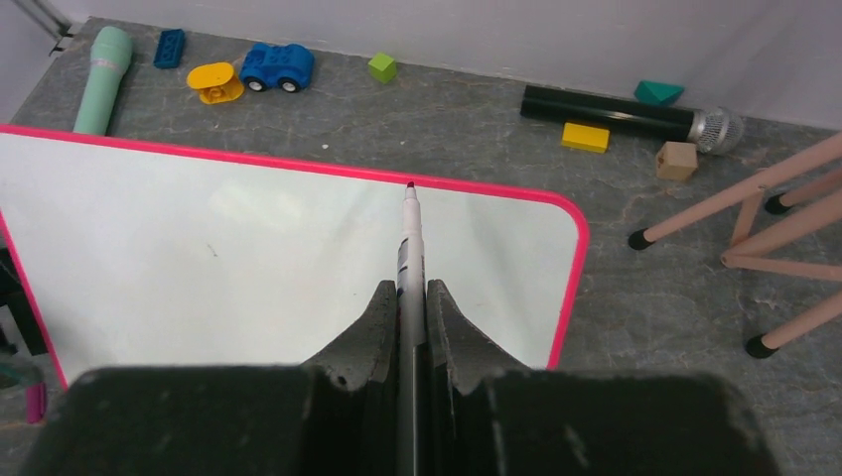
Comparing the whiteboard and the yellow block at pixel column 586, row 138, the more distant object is the yellow block.
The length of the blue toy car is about 9.4 cm.
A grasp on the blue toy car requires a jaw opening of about 5.2 cm.
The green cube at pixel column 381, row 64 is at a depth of 54.9 cm.
